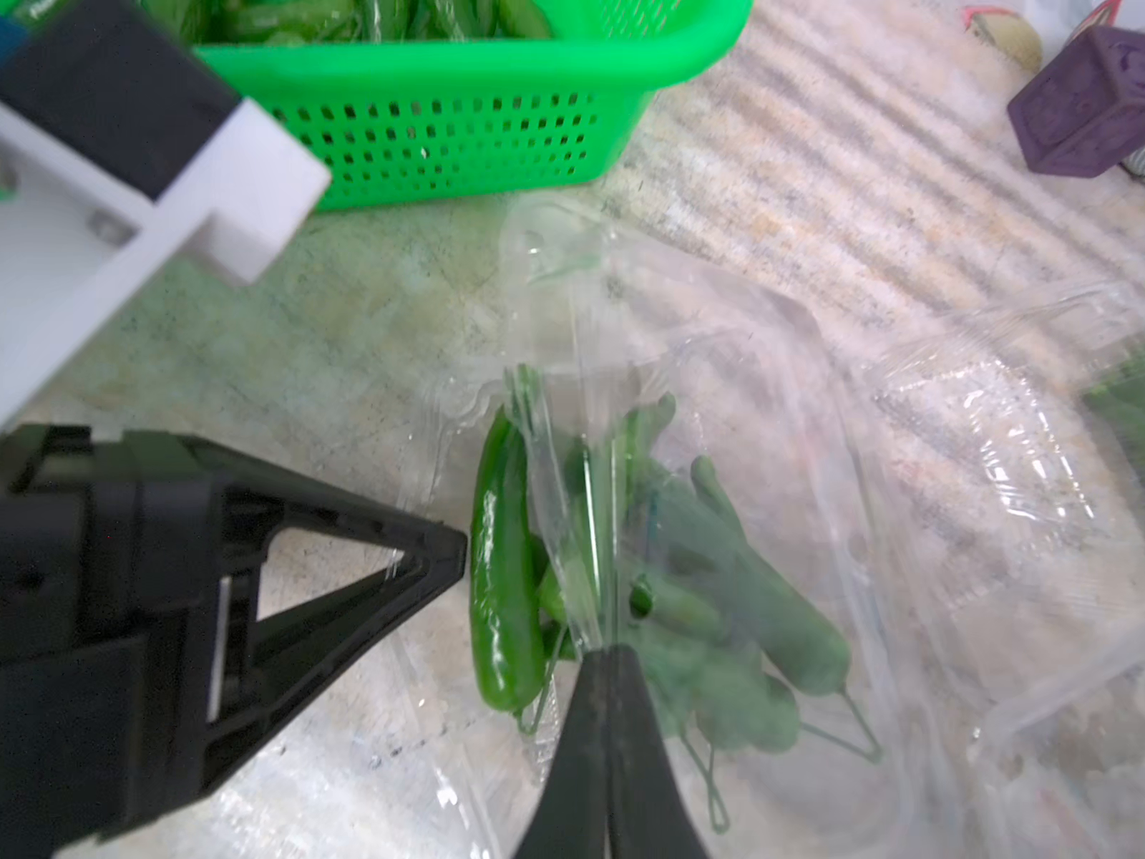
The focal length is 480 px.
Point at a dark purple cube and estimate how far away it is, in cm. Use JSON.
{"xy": [1106, 96], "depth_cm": 29.6}
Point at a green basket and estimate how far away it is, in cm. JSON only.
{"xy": [424, 120], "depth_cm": 17.9}
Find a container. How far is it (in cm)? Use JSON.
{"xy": [630, 323], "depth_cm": 24.0}
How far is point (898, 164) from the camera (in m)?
0.313
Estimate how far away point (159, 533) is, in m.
0.079
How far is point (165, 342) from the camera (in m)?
0.199
